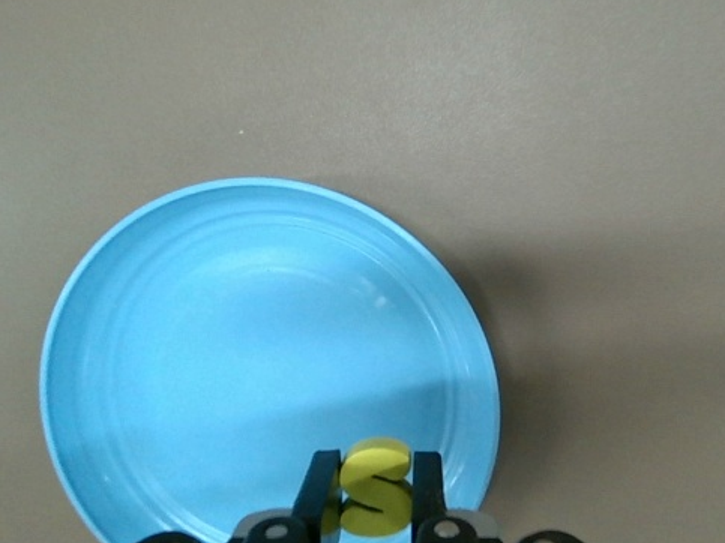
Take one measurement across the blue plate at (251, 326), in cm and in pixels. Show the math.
Actual size ~ 18.9 cm
Edge pixels: (41, 391), (478, 324)
Size in the image = sqrt((478 - 41)**2 + (391 - 324)**2) = 442 px
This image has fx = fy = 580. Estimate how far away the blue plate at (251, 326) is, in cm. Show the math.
Distance from the camera = focal length * actual size / size in the image = 580 * 18.9 / 442 = 24.8 cm
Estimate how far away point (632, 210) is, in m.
0.25
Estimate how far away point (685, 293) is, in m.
0.25
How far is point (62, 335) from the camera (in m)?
0.25
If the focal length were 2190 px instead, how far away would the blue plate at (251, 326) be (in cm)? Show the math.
Distance from the camera = focal length * actual size / size in the image = 2190 * 18.9 / 442 = 93.6 cm
